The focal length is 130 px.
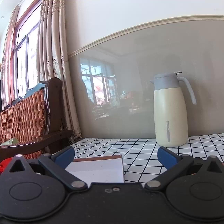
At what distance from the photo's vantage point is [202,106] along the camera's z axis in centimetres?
45.8

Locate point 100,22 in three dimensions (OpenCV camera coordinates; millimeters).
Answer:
(-77, -556, 657)

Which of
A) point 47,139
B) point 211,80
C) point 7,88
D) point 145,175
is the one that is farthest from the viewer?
point 7,88

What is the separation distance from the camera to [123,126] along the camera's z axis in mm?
658

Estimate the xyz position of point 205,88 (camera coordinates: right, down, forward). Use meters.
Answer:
(0.402, -0.106, 0.443)

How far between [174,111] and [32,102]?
837 millimetres

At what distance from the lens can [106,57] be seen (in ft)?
2.149

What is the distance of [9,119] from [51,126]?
2.855 feet

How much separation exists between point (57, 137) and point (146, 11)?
2.735 feet

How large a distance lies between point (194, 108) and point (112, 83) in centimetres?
42.4

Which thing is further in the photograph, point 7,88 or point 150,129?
point 7,88

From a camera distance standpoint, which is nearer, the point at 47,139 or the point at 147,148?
the point at 147,148

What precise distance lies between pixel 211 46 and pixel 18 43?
7.913 ft

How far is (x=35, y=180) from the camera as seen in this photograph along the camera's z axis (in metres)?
0.051

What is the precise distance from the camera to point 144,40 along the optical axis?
1.780ft

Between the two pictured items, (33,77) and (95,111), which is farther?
(33,77)

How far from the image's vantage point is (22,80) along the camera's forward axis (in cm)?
163.5

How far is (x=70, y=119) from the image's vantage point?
0.776 m

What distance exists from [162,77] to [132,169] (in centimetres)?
31.8

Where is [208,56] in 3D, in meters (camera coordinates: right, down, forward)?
(0.422, -0.254, 0.410)

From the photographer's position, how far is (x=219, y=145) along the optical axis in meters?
0.315

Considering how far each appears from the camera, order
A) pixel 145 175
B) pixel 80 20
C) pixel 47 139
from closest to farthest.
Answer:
pixel 145 175 → pixel 47 139 → pixel 80 20

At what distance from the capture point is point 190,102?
485 millimetres
